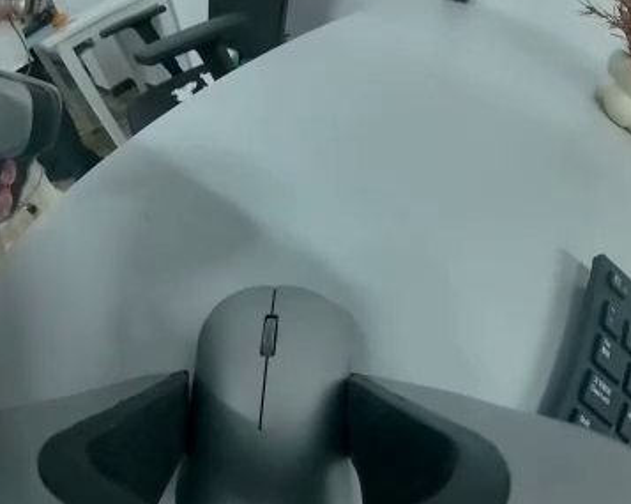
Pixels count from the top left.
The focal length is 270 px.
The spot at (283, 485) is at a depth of 2.9 inches.
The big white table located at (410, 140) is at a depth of 7.2 inches.
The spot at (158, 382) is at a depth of 2.8 inches.
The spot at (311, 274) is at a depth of 5.2 inches.
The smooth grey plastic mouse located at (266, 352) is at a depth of 3.7 inches.
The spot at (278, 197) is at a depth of 6.1 inches.
